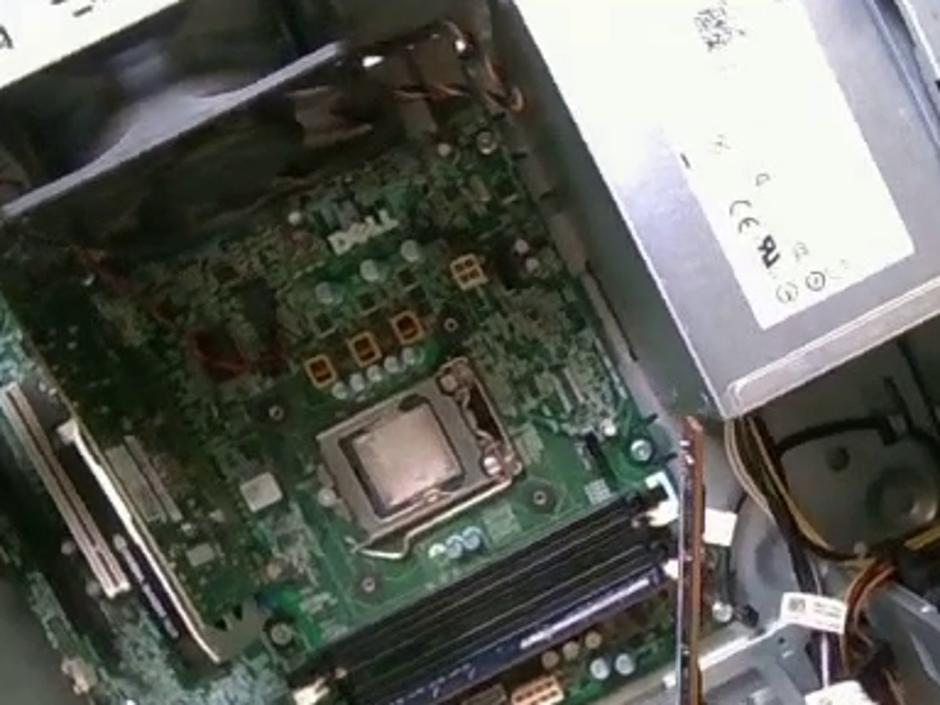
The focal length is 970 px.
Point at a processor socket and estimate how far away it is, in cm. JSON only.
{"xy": [427, 454], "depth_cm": 37.1}
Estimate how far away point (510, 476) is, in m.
0.375
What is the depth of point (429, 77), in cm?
32.3
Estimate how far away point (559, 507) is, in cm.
38.0
